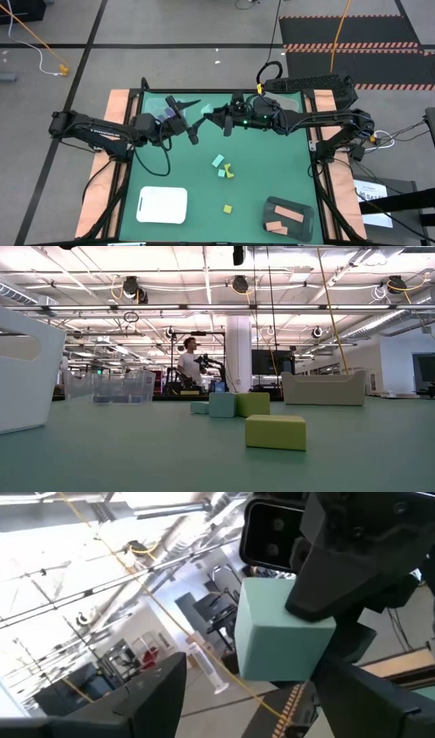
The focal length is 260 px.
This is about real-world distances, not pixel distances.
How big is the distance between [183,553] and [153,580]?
76.7 cm

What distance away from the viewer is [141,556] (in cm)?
452.4

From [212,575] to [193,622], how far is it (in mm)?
1066

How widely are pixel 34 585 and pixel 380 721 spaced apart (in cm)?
388.8

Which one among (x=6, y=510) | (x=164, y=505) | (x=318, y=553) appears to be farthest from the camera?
(x=164, y=505)

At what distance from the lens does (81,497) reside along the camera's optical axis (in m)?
2.88

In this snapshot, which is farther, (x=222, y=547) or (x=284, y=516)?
(x=222, y=547)

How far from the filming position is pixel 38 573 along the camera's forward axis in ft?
10.12

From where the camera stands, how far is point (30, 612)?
328.2 centimetres

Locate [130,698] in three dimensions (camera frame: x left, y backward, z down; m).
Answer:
(0.023, -0.067, 0.022)

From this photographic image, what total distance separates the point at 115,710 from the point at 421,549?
122 mm

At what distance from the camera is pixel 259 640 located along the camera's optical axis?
9.1cm

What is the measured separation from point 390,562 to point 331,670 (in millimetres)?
46

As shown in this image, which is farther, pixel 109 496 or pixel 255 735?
pixel 109 496

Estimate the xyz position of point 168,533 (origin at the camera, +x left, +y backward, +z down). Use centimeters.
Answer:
(88.7, -472.1, -146.5)

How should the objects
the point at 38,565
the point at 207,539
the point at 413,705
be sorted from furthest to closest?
the point at 207,539, the point at 38,565, the point at 413,705

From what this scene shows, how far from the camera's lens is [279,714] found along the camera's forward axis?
2420mm

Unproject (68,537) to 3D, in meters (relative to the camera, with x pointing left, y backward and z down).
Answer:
(1.703, -2.999, -0.879)

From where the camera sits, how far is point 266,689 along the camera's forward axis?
10.466 feet

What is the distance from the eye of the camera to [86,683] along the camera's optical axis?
360.7 centimetres

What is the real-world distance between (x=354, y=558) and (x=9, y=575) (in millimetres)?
3589

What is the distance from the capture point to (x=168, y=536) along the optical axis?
15.502 feet
